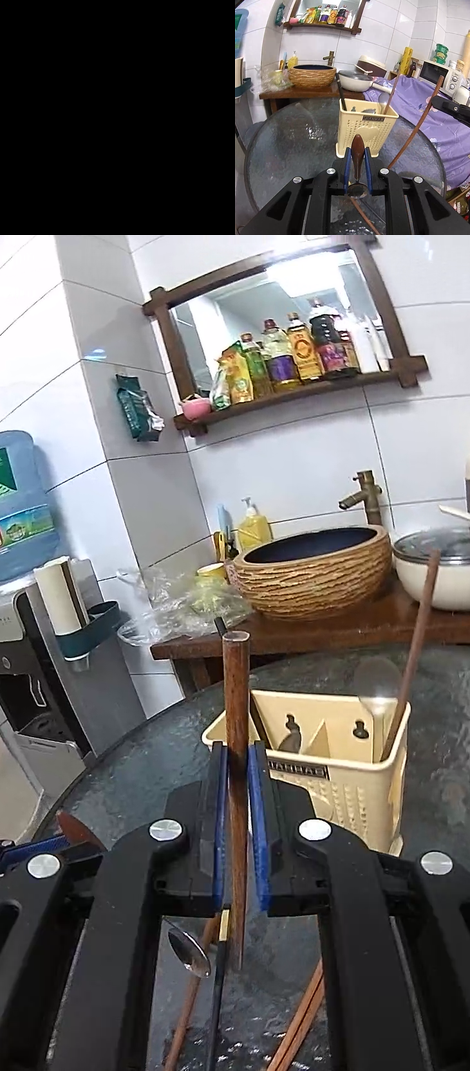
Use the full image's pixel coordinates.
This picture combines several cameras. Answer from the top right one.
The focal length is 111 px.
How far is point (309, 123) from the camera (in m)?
0.42
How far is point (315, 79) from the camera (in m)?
0.67
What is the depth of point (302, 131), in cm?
36.8
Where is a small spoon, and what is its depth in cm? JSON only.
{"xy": [357, 153], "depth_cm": 11.6}
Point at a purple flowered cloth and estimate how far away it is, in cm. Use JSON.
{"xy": [440, 123], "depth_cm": 64.1}
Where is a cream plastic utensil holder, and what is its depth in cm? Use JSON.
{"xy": [366, 134], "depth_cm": 27.2}
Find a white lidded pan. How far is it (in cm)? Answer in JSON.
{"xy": [357, 80], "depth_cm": 74.8}
